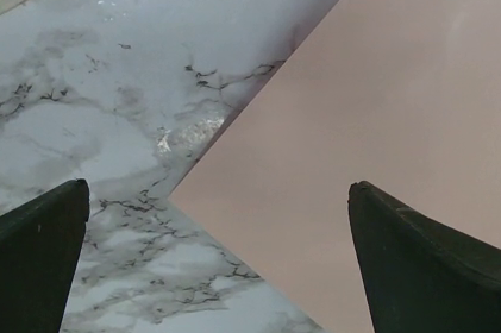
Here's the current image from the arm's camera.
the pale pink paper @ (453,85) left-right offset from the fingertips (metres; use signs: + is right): 0.116
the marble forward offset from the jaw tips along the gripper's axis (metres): 0.090
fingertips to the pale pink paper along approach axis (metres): 0.086
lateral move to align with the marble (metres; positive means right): -0.059
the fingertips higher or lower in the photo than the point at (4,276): higher
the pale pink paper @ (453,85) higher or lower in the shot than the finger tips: higher
